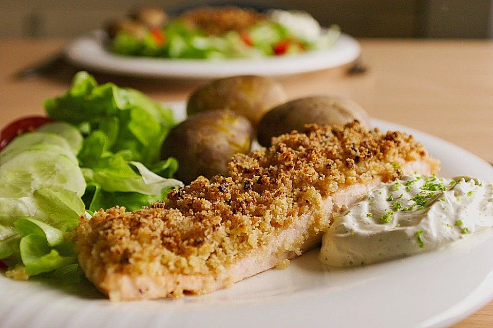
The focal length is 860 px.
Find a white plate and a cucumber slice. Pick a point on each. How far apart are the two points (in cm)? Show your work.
White plate: at (203, 67), depth ≈ 66.4 cm
Cucumber slice: at (64, 133), depth ≈ 48.4 cm
Difference across the image ≈ 8.9 cm
Depth difference = 66.4 − 48.4 = 18.0 cm
Straight-line distance = √(difference across the image² + depth difference²) = √(8.9² + 18.0²) = 20.1 cm
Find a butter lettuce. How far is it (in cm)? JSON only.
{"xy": [114, 116], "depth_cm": 50.7}
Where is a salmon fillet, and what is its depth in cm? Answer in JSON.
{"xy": [242, 213], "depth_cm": 37.5}
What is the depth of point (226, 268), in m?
0.361
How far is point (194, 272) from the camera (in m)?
0.355
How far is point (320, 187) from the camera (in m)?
0.391
